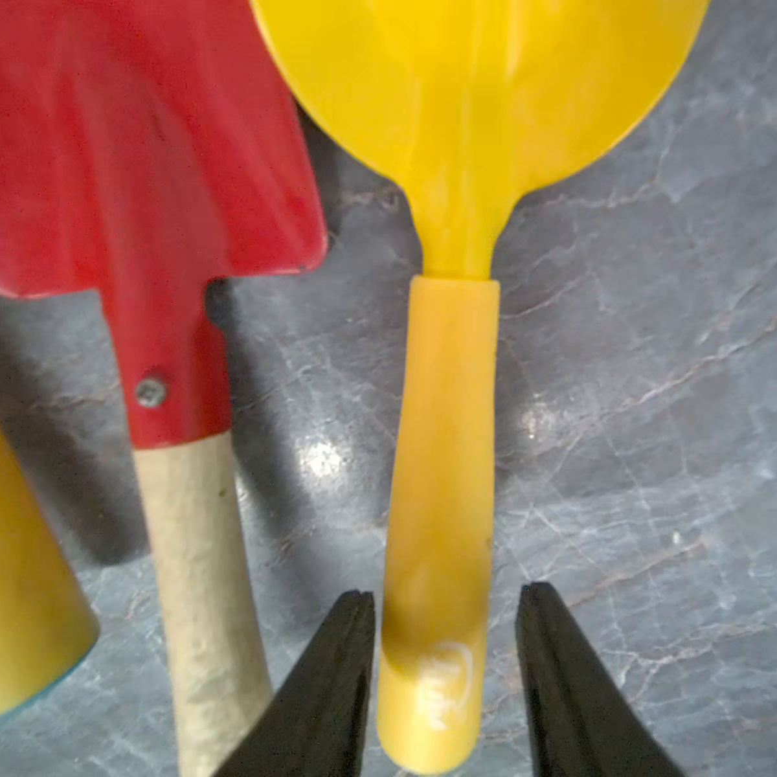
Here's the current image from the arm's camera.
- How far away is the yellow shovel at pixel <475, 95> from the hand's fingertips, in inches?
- About 3.9 inches
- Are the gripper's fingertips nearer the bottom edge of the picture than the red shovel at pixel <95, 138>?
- Yes
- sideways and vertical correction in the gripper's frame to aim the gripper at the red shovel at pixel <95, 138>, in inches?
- Left 2.6 inches, then up 3.5 inches
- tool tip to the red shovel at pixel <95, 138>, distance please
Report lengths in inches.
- About 4.4 inches
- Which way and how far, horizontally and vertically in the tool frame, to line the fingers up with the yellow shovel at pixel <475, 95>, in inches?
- Right 0.2 inches, then up 3.7 inches
